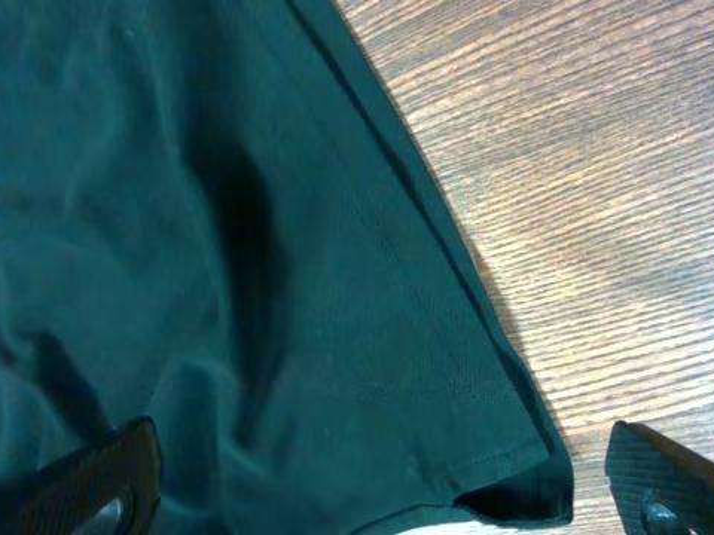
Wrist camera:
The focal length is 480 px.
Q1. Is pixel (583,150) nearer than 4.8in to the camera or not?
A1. No

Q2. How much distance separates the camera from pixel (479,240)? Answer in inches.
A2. Roughly 7in.

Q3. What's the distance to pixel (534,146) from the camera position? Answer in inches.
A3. I'd estimate 6in.

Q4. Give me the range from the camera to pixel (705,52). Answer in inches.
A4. It's about 5in away.

